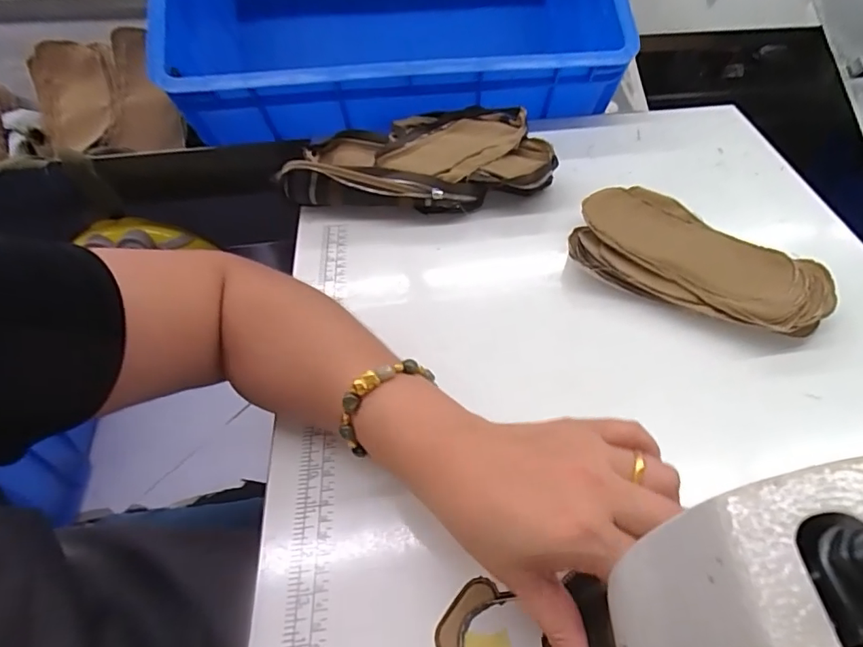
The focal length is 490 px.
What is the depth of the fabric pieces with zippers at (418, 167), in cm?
52.0
